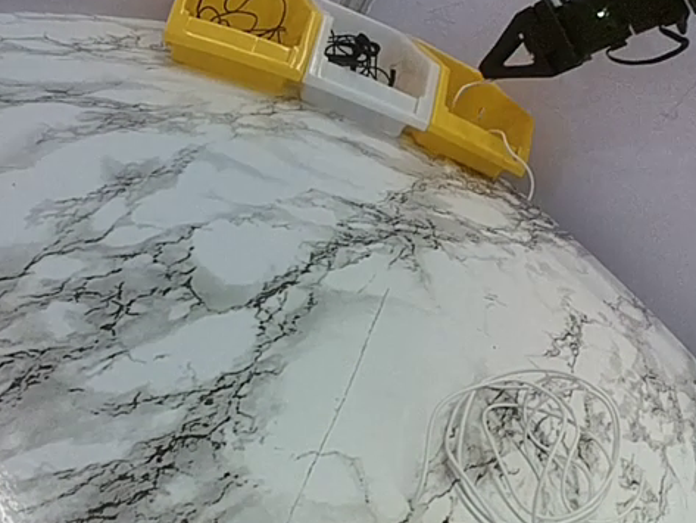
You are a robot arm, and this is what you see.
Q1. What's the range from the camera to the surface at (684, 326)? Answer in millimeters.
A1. 474 millimeters.

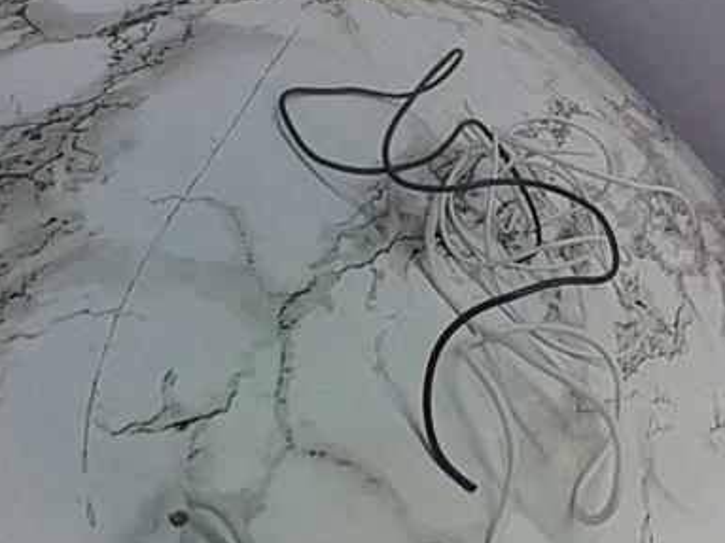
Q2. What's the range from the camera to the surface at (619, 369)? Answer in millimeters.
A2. 210 millimeters.

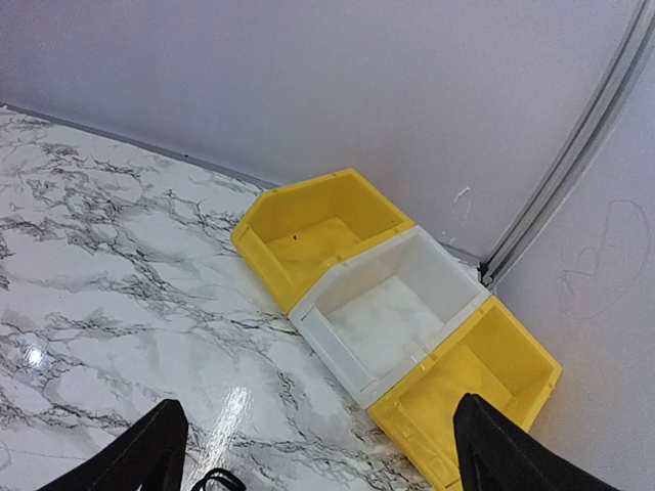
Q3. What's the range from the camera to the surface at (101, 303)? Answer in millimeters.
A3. 328 millimeters.

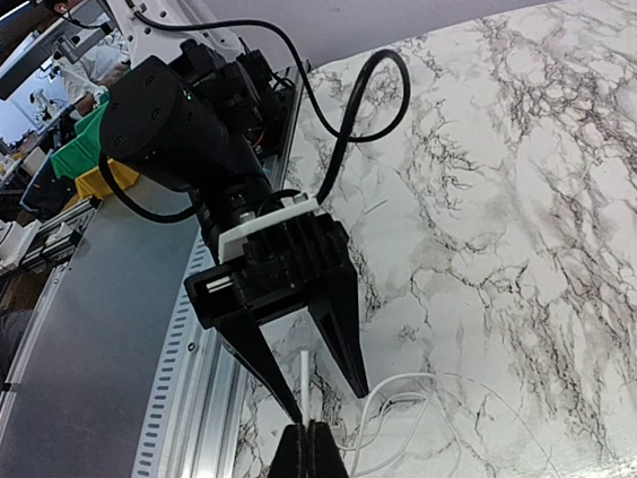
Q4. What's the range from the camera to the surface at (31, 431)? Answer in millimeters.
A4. 414 millimeters.

